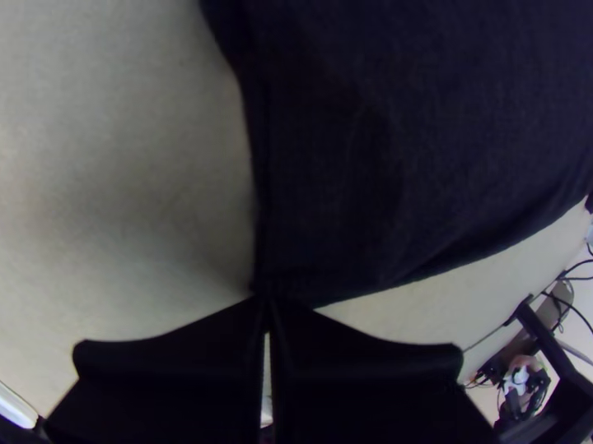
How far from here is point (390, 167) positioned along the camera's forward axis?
9.6 cm

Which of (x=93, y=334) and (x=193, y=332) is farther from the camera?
(x=93, y=334)

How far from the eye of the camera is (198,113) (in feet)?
0.23

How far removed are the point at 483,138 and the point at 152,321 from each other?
0.551 ft

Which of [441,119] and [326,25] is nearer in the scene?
[326,25]

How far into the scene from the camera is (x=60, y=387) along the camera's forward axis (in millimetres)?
114

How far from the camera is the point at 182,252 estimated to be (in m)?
0.09

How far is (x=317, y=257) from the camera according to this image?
0.357 ft

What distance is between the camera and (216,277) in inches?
3.99

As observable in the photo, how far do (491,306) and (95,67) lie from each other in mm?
335

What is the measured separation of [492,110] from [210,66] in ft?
0.39

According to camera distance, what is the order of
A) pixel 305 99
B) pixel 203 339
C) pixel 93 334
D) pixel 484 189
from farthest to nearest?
1. pixel 484 189
2. pixel 93 334
3. pixel 305 99
4. pixel 203 339

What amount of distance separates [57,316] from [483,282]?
0.28 meters

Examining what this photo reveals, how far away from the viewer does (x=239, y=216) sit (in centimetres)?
9.1

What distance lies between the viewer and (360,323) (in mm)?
152

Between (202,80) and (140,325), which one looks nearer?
(202,80)

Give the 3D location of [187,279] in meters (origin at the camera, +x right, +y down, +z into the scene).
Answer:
(-0.040, 0.021, 0.098)

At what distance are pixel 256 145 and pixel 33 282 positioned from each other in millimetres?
104

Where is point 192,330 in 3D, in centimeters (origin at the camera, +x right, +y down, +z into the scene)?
(-2.3, 2.5, 5.9)

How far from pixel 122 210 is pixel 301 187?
0.188ft

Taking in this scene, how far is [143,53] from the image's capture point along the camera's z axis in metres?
0.06

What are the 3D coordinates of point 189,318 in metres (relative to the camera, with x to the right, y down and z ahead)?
(-0.045, 0.041, 0.109)

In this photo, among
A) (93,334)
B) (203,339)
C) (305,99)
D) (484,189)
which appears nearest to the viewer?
(203,339)
